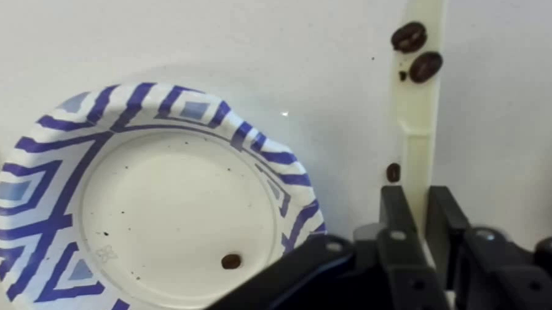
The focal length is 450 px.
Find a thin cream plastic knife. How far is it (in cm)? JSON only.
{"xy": [417, 97], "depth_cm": 14.4}
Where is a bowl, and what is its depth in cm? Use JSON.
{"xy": [154, 201], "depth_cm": 23.1}
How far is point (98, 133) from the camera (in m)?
0.199
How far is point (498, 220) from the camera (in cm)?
23.8
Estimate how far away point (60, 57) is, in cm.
21.3
